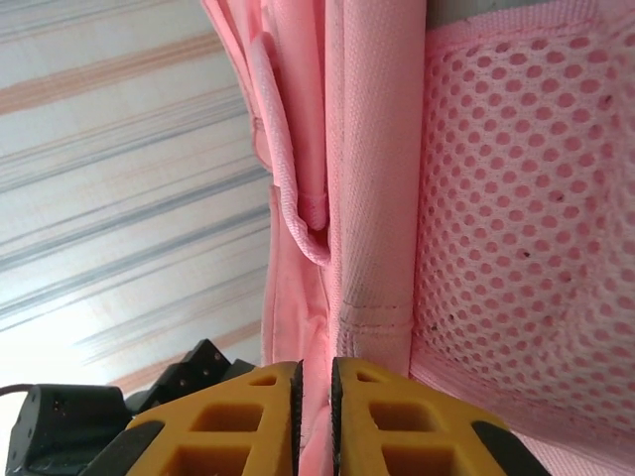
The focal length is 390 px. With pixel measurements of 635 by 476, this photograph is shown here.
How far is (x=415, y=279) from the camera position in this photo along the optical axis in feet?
0.335

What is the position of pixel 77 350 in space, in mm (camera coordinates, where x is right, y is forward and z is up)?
(-443, 704, -208)

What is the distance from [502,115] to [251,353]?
80.6 centimetres

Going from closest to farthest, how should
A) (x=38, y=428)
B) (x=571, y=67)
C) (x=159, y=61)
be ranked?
(x=571, y=67) < (x=38, y=428) < (x=159, y=61)

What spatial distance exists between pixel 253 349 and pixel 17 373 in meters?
0.419

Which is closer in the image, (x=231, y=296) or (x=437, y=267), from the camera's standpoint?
(x=437, y=267)

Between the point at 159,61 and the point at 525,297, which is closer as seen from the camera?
the point at 525,297

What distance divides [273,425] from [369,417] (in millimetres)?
16

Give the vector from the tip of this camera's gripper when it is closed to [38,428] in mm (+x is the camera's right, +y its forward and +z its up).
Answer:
(-191, 166, -94)

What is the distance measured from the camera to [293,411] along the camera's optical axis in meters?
0.076

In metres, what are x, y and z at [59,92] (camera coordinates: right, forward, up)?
(-0.399, 0.588, 0.221)

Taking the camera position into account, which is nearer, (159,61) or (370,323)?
(370,323)

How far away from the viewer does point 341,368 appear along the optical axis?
0.084 metres

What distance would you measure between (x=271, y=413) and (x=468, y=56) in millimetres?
78

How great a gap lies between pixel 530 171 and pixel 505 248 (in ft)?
0.055

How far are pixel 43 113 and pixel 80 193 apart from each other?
0.429 ft

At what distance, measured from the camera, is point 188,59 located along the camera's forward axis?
2.061 ft

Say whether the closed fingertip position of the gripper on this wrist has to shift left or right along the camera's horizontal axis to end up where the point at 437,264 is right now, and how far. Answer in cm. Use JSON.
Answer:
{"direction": "right", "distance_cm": 2.8}

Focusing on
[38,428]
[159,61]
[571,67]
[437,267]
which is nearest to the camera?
[571,67]

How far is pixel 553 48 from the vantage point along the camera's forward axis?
69 mm

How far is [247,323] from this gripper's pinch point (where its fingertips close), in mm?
729

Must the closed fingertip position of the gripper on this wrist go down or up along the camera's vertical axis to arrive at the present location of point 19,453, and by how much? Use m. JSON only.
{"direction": "down", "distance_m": 0.111}

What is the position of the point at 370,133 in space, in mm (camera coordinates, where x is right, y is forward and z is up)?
(12, 87, 23)

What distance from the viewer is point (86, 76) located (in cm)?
59.4

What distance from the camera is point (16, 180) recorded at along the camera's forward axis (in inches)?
23.70

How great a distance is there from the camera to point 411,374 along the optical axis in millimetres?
108

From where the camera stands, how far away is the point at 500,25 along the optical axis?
0.073m
